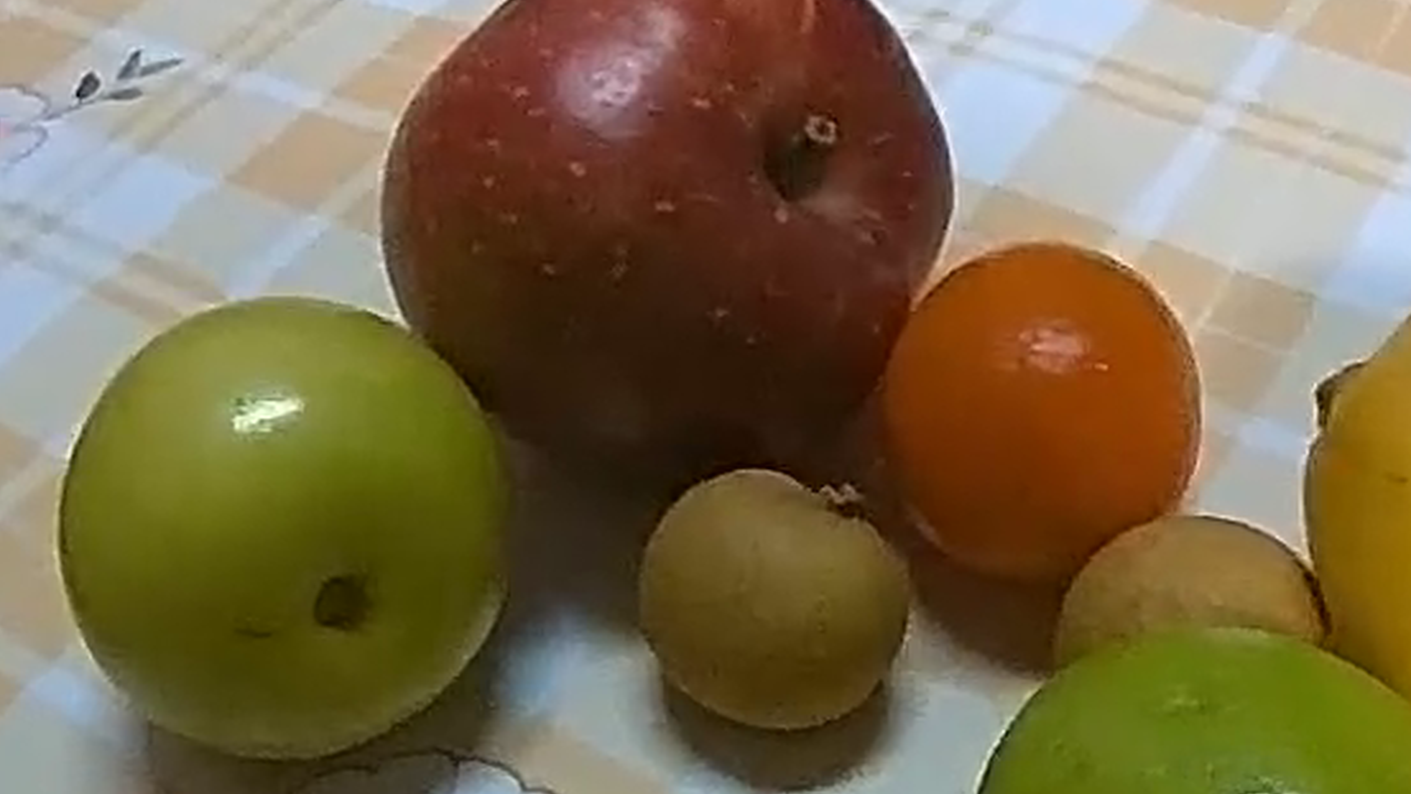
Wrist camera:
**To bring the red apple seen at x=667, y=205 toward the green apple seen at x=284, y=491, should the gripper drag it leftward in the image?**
Yes

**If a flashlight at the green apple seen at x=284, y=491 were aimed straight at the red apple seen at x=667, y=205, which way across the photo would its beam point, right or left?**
Right

